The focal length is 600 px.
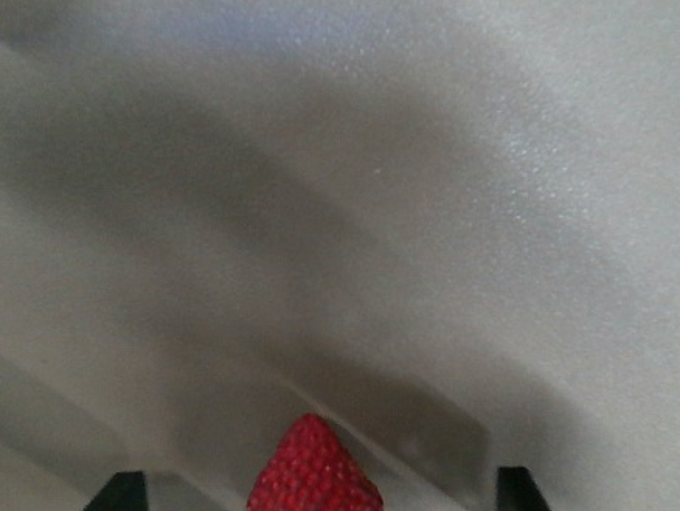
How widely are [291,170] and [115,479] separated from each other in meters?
0.084

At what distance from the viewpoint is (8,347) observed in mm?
143

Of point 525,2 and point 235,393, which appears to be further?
point 235,393

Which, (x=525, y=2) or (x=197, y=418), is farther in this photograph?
(x=197, y=418)

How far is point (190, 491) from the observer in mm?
149

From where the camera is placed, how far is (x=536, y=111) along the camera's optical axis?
0.127m

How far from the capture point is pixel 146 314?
140 millimetres

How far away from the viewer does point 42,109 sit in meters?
0.131

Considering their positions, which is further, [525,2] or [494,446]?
[494,446]

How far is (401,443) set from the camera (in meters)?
0.145

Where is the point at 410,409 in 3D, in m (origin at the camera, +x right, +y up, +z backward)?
(0.017, -0.037, -0.142)

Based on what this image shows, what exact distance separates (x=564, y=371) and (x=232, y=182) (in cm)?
8.8

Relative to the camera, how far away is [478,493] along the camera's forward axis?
146 mm

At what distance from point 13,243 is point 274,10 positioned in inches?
3.05

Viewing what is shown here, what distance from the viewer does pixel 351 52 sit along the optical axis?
12.6 cm

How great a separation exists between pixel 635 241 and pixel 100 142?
120 millimetres

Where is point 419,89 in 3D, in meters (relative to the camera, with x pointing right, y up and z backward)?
(0.017, 0.035, -0.127)

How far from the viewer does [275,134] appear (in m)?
0.130

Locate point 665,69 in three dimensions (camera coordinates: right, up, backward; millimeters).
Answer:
(68, 39, -124)

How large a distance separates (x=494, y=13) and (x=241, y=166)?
0.061 metres

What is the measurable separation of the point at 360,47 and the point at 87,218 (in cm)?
7.0
